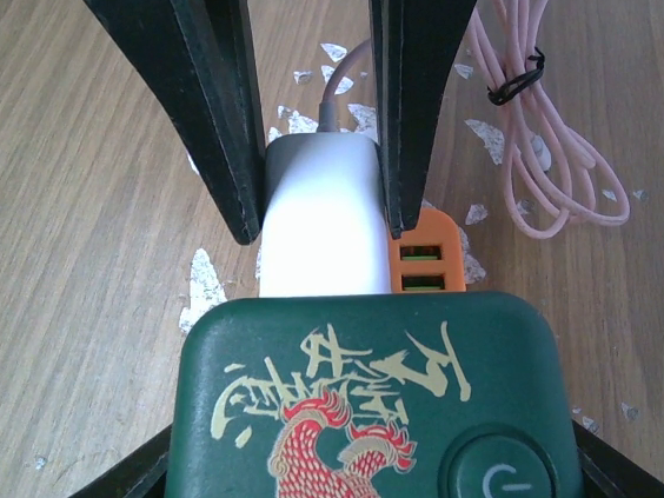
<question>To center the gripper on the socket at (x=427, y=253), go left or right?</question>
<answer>Relative to my fingers, the socket at (x=427, y=253) is on my right.</answer>
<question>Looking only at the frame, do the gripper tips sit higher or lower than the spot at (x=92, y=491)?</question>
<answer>In the frame, the gripper tips appear higher than the spot at (x=92, y=491).</answer>
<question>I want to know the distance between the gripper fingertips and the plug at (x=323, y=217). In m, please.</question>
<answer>Measured from the fingertips, the plug at (x=323, y=217) is 0.045 metres away.</answer>
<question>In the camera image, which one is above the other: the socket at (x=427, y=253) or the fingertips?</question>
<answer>The socket at (x=427, y=253) appears above the fingertips in the camera image.</answer>
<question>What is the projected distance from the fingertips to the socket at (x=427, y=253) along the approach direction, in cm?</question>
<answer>Counting only the direction the gripper points, the socket at (x=427, y=253) is ahead of the jaw tips by 5.7 centimetres.</answer>
